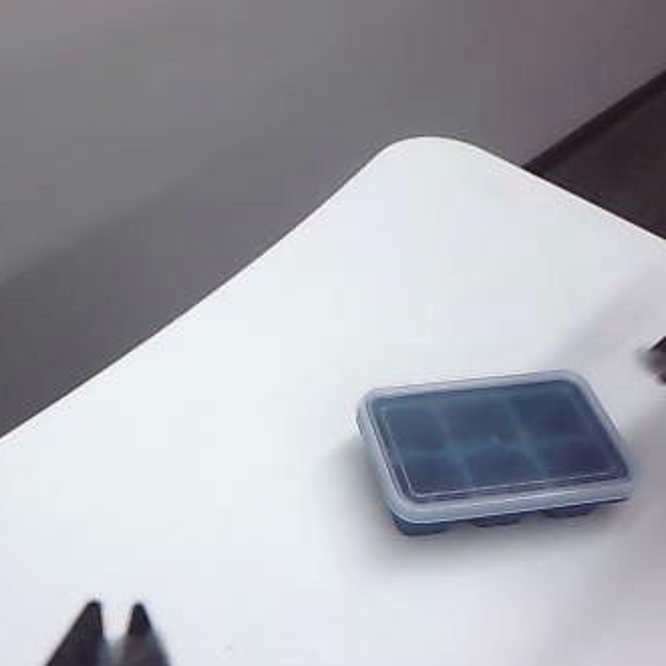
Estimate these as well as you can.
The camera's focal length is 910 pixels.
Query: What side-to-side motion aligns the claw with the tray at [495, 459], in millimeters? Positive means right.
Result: 138
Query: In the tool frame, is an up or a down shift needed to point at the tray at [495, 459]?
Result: down
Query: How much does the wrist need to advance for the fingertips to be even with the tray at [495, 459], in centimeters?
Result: 24.9
